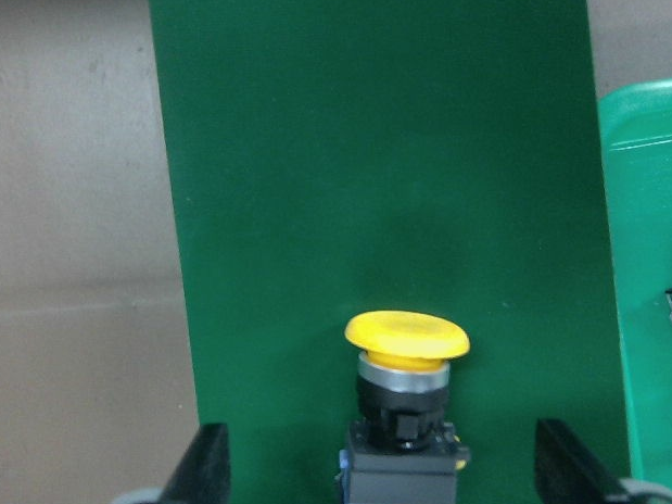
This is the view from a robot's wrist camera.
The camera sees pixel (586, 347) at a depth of 17.1cm.
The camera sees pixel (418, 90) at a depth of 16.8cm.
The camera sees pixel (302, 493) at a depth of 17.3cm.
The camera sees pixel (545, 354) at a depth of 17.2cm.
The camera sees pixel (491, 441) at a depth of 17.3cm.
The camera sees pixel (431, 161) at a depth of 16.9cm.
